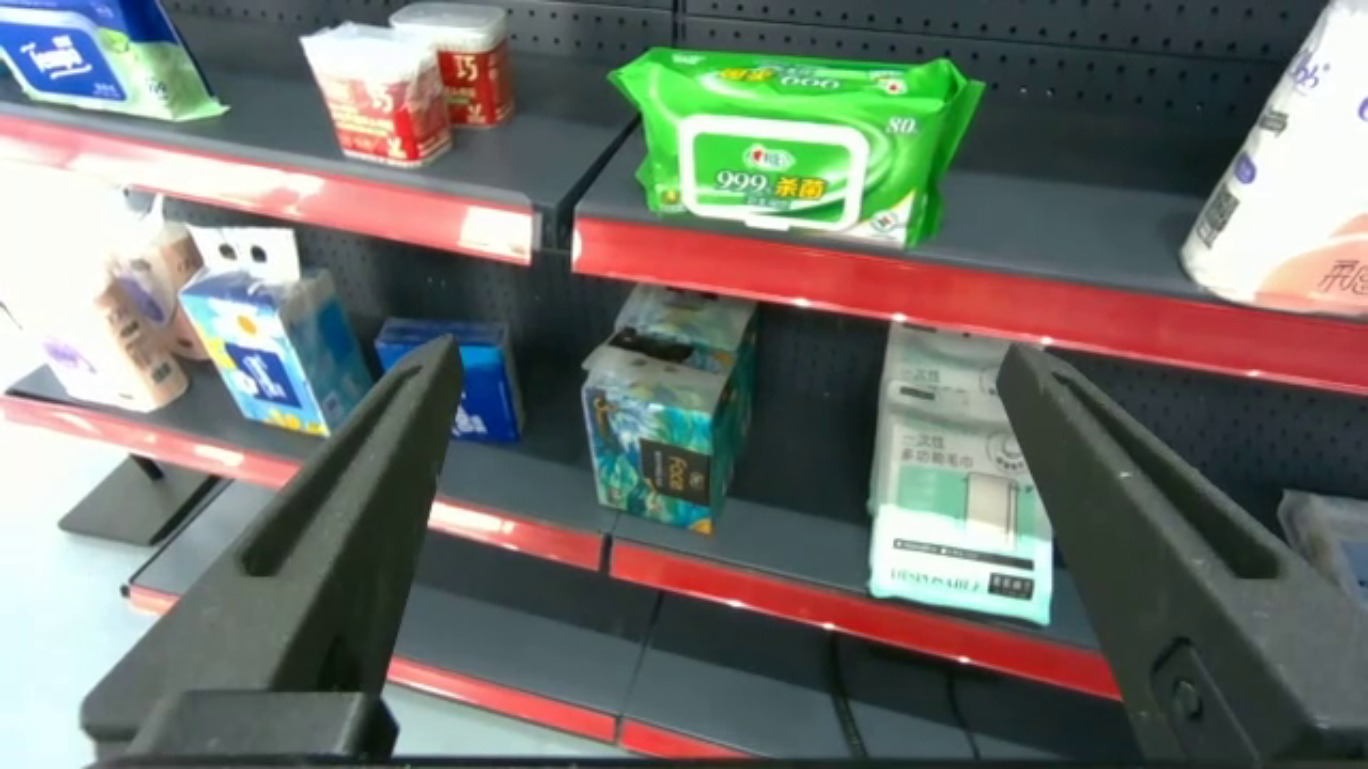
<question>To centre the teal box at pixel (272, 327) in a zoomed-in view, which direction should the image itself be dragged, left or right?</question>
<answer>right</answer>
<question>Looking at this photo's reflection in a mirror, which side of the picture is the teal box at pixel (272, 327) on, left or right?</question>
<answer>right</answer>
